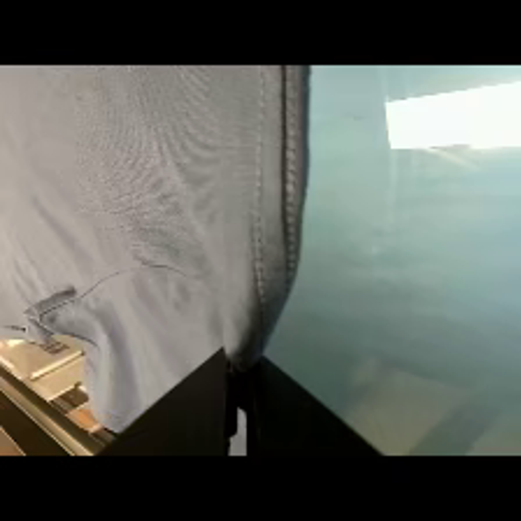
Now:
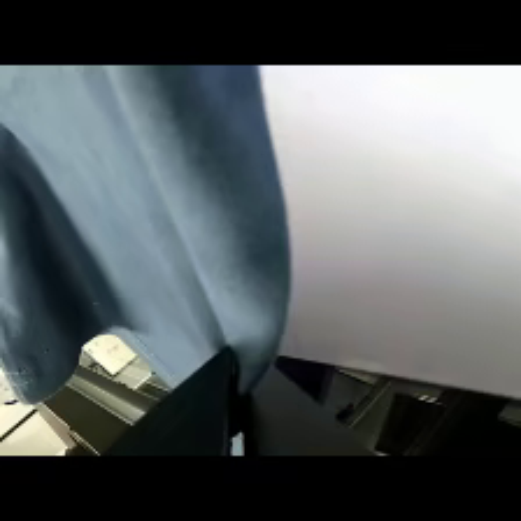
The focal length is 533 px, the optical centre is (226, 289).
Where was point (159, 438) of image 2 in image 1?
on the gripper
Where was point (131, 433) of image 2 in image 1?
on the gripper
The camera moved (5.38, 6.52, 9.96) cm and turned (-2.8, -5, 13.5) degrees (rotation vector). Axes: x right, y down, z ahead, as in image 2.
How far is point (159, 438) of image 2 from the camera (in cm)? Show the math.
In image 1: it moves with the camera, so can't triangulate
Depth ~ 12.9 cm
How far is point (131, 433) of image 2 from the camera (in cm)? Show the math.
In image 1: it moves with the camera, so can't triangulate
Depth ~ 12.9 cm
